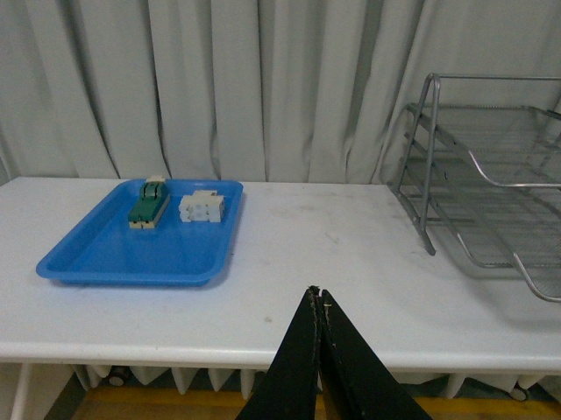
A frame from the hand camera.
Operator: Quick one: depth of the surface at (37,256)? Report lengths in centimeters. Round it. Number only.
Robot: 55
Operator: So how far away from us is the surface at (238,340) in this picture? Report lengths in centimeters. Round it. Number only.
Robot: 41
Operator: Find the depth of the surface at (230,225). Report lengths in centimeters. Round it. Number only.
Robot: 59
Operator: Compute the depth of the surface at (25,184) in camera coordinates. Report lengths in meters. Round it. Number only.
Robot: 0.77
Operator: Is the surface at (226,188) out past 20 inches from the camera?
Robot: Yes
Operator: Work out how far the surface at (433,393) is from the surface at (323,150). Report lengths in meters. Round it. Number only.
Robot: 0.91
